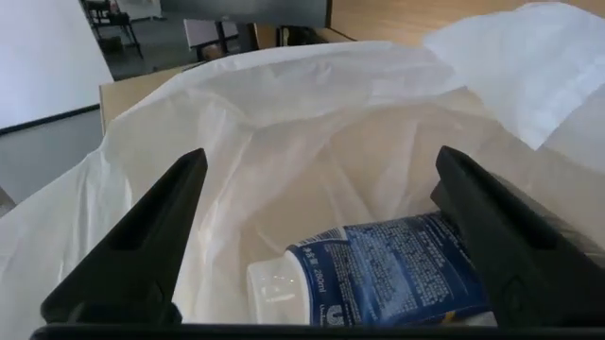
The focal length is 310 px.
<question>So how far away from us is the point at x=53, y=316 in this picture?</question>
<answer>0.059 m</answer>
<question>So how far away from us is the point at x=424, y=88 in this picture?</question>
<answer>0.183 m</answer>
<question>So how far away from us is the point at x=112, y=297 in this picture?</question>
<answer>0.064 m</answer>
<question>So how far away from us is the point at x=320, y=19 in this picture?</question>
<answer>0.487 m</answer>
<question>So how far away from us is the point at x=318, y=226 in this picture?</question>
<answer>0.263 m</answer>
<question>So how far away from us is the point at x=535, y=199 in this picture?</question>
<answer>0.222 m</answer>
